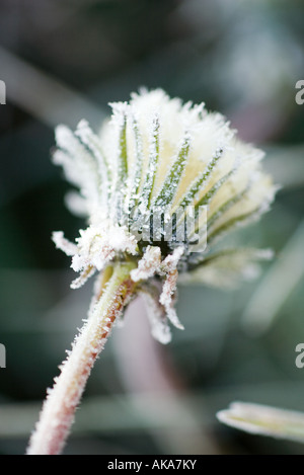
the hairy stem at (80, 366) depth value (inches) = 3.7
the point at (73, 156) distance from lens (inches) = 4.3
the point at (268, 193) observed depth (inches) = 4.2
